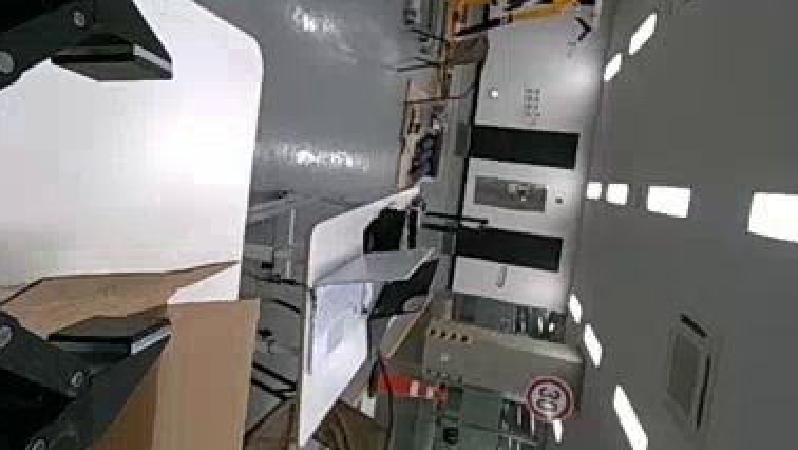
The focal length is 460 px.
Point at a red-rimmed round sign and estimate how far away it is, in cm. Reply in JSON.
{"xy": [547, 396], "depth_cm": 477.6}
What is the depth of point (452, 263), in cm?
1063.9
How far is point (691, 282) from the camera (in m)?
3.865
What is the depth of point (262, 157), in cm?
236.8
